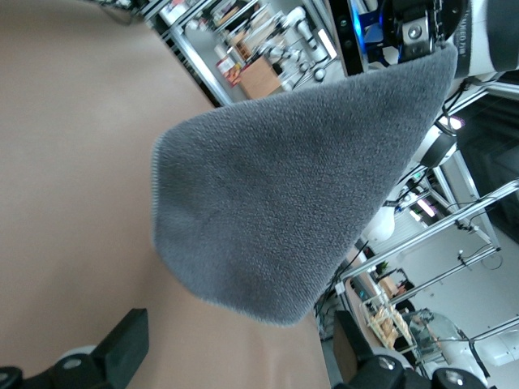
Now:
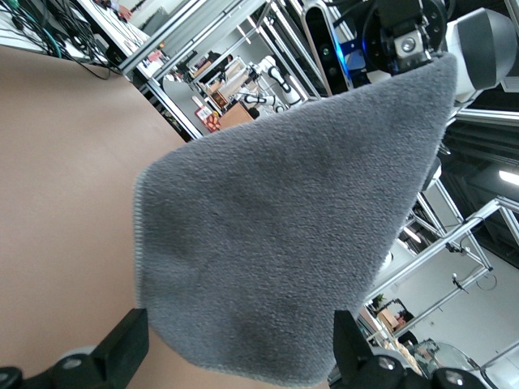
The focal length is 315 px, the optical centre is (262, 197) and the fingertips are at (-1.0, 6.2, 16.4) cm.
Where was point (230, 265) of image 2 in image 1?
[229, 221]
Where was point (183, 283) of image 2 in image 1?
[189, 231]
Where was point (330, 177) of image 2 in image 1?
[321, 155]
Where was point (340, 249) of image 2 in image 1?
[322, 218]
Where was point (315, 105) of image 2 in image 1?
[313, 90]
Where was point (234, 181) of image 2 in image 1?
[235, 152]
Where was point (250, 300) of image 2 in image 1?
[242, 251]
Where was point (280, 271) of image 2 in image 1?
[270, 230]
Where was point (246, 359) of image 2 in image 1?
[235, 297]
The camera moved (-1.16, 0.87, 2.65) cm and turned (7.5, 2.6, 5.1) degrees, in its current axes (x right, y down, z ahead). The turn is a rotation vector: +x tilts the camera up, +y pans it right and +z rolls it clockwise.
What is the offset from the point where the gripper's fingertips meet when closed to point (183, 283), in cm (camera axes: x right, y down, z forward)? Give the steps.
Match in image 1: (189, 231)
Lens distortion: small
Without the rotation = (189, 231) rotated by (-7.5, -2.6, -5.1) degrees = (177, 281)
Parallax in x = 177 - 183 = -6 px, too small to triangulate
Estimated depth ~ 18.9 cm
Right of the camera = (x - centre x) * depth / focal length = (183 - 262) * 18.9 / 315 = -4.7 cm
Down from the camera = (y - centre y) * depth / focal length = (283 - 197) * 18.9 / 315 = 5.2 cm
From the fingertips = (right, down, depth) - fingertips = (-4.7, 5.2, 18.9) - (-1.0, 6.2, 16.4) = (-3.7, -1.0, 2.5) cm
Would the fingertips close on that exact spot? no
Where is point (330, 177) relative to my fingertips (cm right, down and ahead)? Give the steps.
Match in image 1: (321, 155)
Lens distortion: small
Without the rotation = (321, 155) rotated by (-7.5, -2.6, -5.1) degrees = (304, 192)
Parallax in x = 304 - 330 = -26 px
Pixels from centre = 304 - 262 = 42 px
Depth = (focal length * move right - pixels from centre * move ahead) / parallax = (315 * (-1.16) - 42 * 2.65) / (-26) = (-365.4 - 111.3) / (-26) = -476.7 / (-26) = 18.3 cm
Right of the camera = (x - centre x) * depth / focal length = (330 - 262) * 18.3 / 315 = 4.0 cm
Down from the camera = (y - centre y) * depth / focal length = (177 - 197) * 18.3 / 315 = -1.2 cm
From the fingertips = (right, down, depth) - fingertips = (4.0, -1.2, 18.3) - (-1.0, 6.2, 16.4) = (5.0, -7.4, 1.9) cm
Would the fingertips close on that exact spot? no
